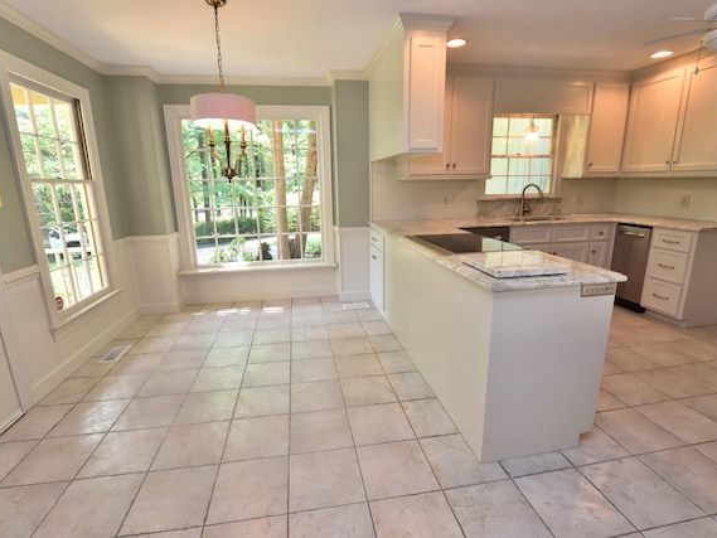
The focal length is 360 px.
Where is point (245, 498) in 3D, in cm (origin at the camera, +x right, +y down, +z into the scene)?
(-49, 98, 155)

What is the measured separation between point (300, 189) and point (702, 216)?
394cm

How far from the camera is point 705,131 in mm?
3158

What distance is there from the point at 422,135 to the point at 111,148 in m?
2.85

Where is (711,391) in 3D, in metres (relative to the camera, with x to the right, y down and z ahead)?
(2.17, 0.75, 2.29)

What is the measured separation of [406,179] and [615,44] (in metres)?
1.97

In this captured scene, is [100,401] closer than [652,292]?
Yes

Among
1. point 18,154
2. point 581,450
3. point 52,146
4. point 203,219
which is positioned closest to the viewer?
point 581,450

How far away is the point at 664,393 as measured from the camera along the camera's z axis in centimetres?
226

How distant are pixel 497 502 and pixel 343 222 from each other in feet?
9.48

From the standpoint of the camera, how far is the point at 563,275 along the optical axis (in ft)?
5.19

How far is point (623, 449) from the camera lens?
1.81m

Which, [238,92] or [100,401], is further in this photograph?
[238,92]

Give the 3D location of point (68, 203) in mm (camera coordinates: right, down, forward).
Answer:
(-2249, -509, 2780)

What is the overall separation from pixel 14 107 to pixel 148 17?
101 cm

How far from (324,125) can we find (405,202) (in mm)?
1187

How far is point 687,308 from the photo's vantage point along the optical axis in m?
3.15

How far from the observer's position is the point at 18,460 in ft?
5.77

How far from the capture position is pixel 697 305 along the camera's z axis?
10.5ft

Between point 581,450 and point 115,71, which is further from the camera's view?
point 115,71

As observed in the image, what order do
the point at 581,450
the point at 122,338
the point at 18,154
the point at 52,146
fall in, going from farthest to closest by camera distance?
the point at 122,338
the point at 52,146
the point at 18,154
the point at 581,450

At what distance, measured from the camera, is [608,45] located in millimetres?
3035

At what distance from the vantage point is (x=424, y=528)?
1408 mm
